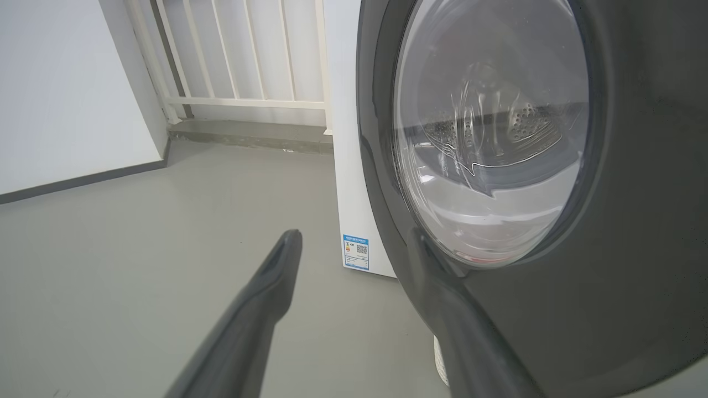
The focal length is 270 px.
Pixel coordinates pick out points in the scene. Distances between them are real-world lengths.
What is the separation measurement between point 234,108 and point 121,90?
0.56 m

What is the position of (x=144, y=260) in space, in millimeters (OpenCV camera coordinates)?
(-685, 224, 856)

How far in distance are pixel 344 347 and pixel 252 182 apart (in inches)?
35.91

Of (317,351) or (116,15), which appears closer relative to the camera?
(317,351)

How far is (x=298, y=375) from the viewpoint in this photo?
0.54 metres

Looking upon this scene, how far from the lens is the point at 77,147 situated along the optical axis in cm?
130.7

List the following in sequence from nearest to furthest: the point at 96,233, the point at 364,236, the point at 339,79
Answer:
the point at 339,79 → the point at 364,236 → the point at 96,233

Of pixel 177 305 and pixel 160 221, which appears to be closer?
pixel 177 305

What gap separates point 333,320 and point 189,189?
0.99 meters

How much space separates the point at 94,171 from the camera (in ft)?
4.54

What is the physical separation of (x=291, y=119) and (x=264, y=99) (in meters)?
0.19

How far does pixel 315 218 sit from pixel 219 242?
0.33 metres

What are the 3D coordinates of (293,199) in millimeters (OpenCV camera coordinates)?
(-253, 33, 1131)

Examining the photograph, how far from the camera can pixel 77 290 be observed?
2.476 feet

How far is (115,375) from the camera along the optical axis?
0.54 m

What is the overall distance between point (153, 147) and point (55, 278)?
877 millimetres

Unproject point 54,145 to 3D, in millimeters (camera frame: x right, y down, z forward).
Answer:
(-1490, -230, 1255)

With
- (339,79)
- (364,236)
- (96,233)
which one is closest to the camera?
(339,79)

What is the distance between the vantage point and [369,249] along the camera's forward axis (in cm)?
69.4

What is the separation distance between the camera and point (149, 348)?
23.49 inches

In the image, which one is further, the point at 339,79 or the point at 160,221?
the point at 160,221

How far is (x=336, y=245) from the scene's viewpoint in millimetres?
876

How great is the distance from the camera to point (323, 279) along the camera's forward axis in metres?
0.76
